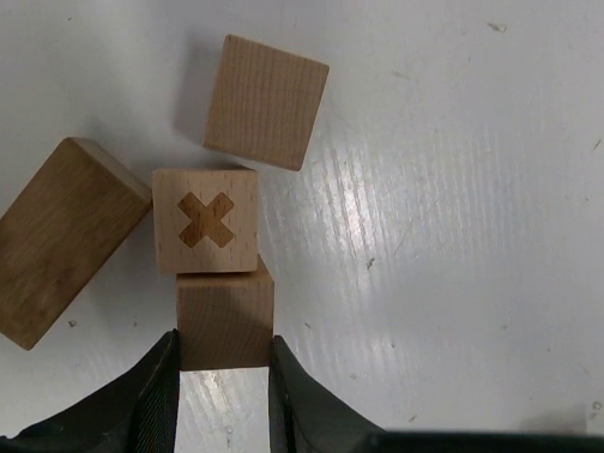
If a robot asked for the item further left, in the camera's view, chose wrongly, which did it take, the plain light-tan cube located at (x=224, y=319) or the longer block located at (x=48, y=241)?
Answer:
the plain light-tan cube
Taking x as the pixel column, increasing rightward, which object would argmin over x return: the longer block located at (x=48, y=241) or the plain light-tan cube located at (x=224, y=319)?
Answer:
the longer block
